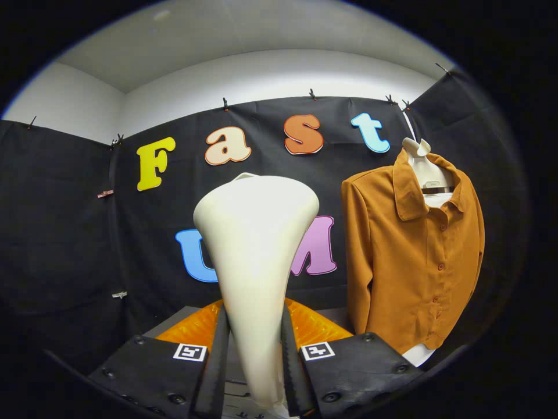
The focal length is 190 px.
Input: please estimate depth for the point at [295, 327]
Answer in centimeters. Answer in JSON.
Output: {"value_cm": 9}
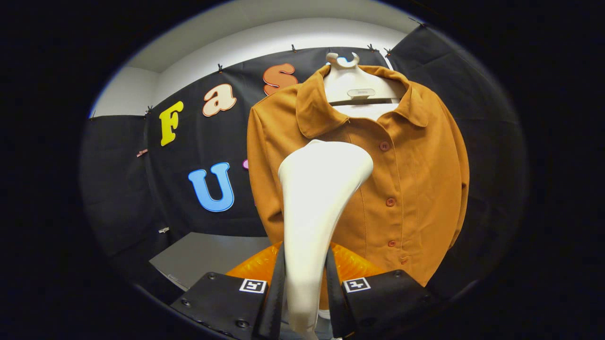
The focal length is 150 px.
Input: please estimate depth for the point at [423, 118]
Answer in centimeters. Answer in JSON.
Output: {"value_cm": 19}
